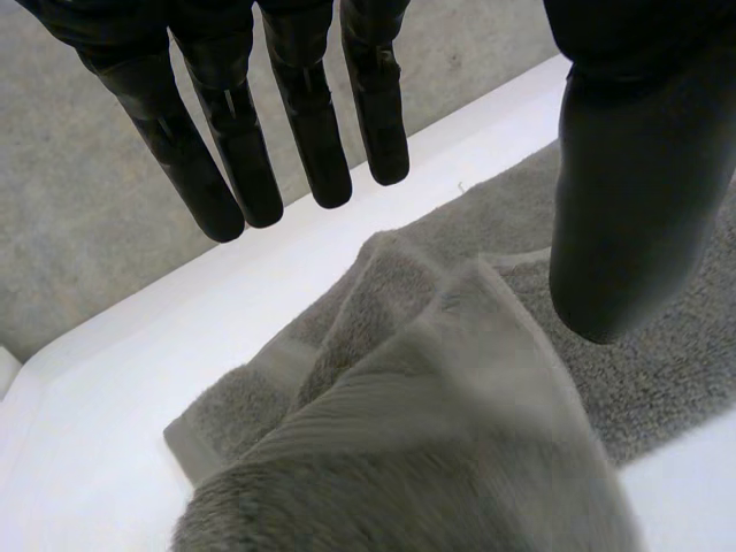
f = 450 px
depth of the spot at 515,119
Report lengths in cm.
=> about 61.2 cm
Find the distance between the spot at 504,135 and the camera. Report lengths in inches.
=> about 22.7 in
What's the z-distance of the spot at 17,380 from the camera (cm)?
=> about 53.7 cm
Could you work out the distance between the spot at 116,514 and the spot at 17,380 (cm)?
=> about 37.2 cm
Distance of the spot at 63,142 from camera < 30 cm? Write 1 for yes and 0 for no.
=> 0
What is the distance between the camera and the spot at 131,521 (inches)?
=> about 10.5 in
